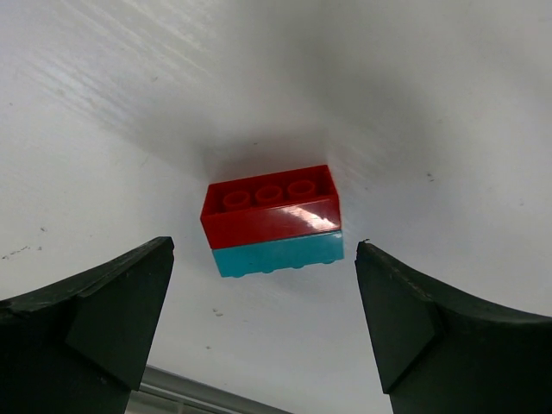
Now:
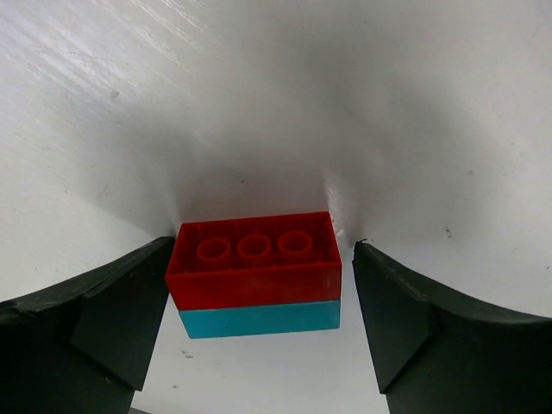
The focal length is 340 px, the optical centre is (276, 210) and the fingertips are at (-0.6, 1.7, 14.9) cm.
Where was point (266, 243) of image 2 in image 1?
[278, 190]
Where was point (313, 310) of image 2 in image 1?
[321, 241]
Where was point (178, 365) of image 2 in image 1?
[210, 324]
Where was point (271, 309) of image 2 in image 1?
[285, 241]
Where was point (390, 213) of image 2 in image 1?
[378, 162]
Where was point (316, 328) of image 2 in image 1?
[326, 259]
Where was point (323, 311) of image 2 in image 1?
[329, 242]
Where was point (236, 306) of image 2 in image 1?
[257, 240]
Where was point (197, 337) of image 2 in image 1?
[228, 276]
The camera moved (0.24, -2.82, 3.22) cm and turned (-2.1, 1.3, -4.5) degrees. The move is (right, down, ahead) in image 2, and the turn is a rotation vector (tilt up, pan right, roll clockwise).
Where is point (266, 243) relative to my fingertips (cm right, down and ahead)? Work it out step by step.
Same point in image 1: (278, 190)
Lens distortion: small
Without the rotation = (278, 190) rotated by (2.1, -1.3, 4.5) degrees = (272, 177)
Parallax in y = 177 − 243 = -66 px
Pixels from centre = 177 − 210 = -33 px
Depth = (focal length × move down − pixels from centre × move ahead) / parallax = (340 × (-2.82) − (-33) × 3.22) / (-66) = (-958.8 − (-106.26)) / (-66) = -852.54 / (-66) = 12.9 cm
Right of the camera = (x − centre x) × depth / focal length = (266 − 276) × 12.9 / 340 = -0.4 cm
Down from the camera = (y − centre y) × depth / focal length = (243 − 210) × 12.9 / 340 = 1.3 cm
Offset = (right, down, depth) − fingertips = (-0.4, 1.3, 12.9) − (-0.6, 1.7, 14.9) = (0.2, -0.4, -2.0) cm
Between the fingers? no
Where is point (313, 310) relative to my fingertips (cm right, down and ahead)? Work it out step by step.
Same point in image 1: (321, 241)
Lens distortion: small
Without the rotation = (321, 241) rotated by (2.1, -1.3, 4.5) degrees = (311, 232)
Parallax in y = 232 − 310 = -78 px
Pixels from centre = 232 − 210 = 22 px
Depth = (focal length × move down − pixels from centre × move ahead) / parallax = (340 × (-2.82) − 22 × 3.22) / (-78) = (-958.8 − 70.84) / (-78) = -1029.64 / (-78) = 13.2 cm
Right of the camera = (x − centre x) × depth / focal length = (313 − 276) × 13.2 / 340 = 1.4 cm
Down from the camera = (y − centre y) × depth / focal length = (310 − 210) × 13.2 / 340 = 3.9 cm
Offset = (right, down, depth) − fingertips = (1.4, 3.9, 13.2) − (-0.6, 1.7, 14.9) = (2.0, 2.2, -1.7) cm
Between the fingers? maybe
